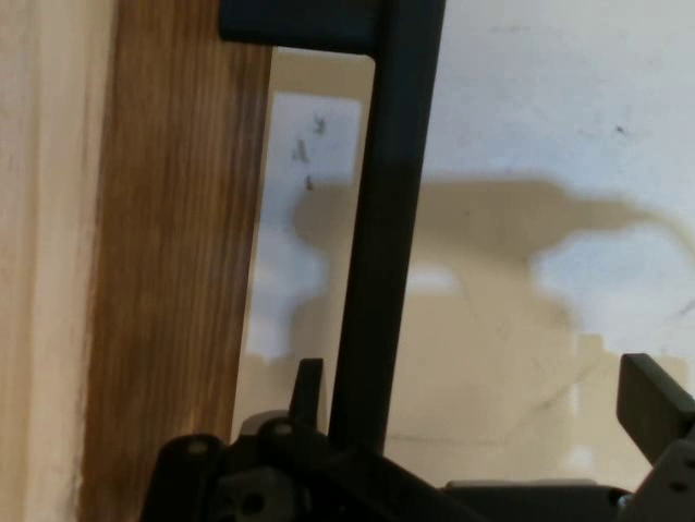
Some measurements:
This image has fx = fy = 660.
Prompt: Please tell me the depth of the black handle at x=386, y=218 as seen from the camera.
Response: I'd estimate 14.3 centimetres.

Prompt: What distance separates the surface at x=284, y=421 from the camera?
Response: About 12.9 centimetres from the camera.

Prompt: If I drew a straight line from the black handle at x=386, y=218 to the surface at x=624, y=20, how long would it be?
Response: It comes to 12.9 centimetres.

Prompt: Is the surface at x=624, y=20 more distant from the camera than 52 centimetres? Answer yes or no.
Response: No.

